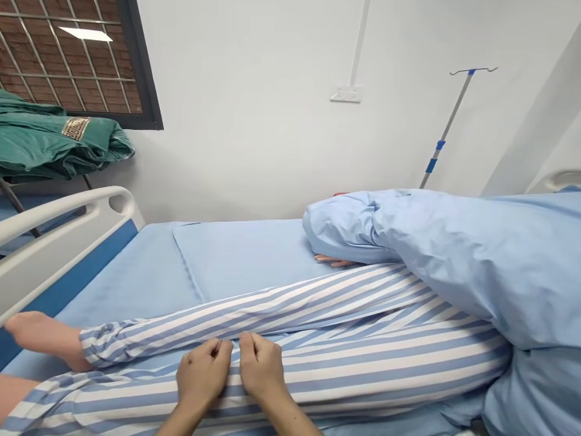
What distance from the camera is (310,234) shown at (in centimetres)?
80.8

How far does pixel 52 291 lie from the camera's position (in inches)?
21.56

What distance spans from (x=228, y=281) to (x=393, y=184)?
1.260m

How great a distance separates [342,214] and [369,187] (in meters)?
0.895

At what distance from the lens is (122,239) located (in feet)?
2.824

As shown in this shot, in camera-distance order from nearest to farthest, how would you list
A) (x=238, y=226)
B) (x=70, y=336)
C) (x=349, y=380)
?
(x=349, y=380) → (x=70, y=336) → (x=238, y=226)

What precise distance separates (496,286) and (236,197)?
1322mm

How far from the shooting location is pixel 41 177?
1.004 m

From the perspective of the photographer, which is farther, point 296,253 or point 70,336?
point 296,253

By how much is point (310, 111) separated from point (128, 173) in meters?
1.167

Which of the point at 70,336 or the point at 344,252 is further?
the point at 344,252

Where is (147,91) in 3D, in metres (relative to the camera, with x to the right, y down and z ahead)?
(-0.703, -0.817, 1.180)

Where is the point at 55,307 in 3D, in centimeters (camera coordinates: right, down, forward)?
(-54.7, 27.8, 55.0)

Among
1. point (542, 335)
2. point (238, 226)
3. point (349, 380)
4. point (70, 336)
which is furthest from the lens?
point (238, 226)

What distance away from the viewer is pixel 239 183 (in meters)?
1.444

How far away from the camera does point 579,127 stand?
3.838 feet

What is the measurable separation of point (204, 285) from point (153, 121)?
1.191m

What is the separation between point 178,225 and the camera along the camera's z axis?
101.0cm

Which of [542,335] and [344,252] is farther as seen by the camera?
[344,252]

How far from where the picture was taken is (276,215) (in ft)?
5.211

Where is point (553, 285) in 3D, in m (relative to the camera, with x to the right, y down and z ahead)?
(0.350, 0.120, 0.320)

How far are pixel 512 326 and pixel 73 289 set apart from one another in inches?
36.40

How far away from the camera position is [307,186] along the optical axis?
4.645ft
